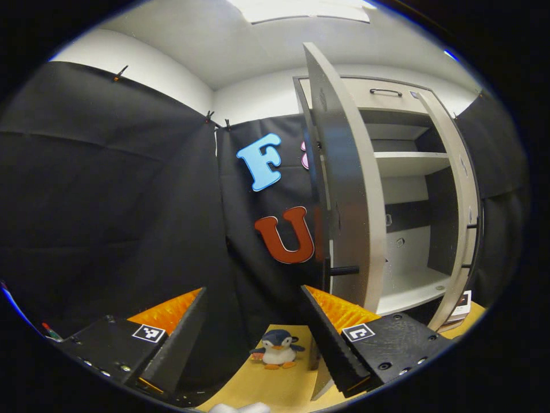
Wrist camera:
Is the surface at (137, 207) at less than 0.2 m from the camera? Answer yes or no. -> no
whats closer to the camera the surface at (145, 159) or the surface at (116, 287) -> surface at (116, 287)
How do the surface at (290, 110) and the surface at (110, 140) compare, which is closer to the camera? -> surface at (110, 140)
